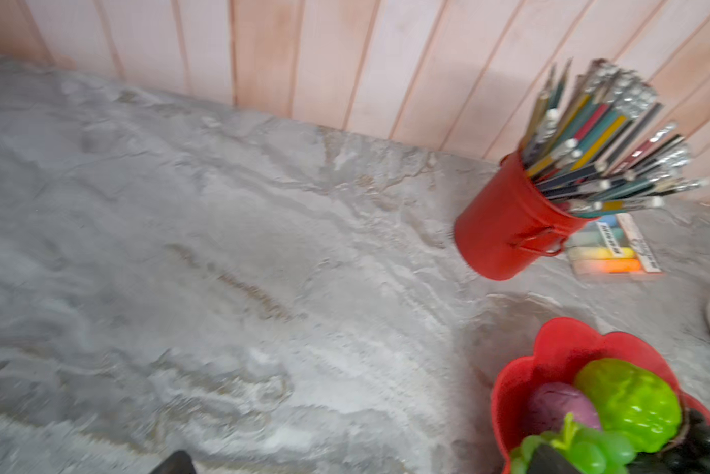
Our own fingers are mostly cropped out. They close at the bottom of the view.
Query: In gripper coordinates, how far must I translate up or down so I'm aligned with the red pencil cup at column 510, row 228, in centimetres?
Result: down 2.3
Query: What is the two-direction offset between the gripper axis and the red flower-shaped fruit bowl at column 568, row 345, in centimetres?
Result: right 20.3 and down 11.8
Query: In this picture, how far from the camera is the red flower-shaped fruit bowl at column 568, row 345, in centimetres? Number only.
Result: 32.7
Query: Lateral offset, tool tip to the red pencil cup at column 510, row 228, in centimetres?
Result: right 14.5
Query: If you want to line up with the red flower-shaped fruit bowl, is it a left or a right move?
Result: right
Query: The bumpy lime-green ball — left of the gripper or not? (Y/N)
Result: N
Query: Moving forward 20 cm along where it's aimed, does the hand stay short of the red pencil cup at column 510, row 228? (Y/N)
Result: Y
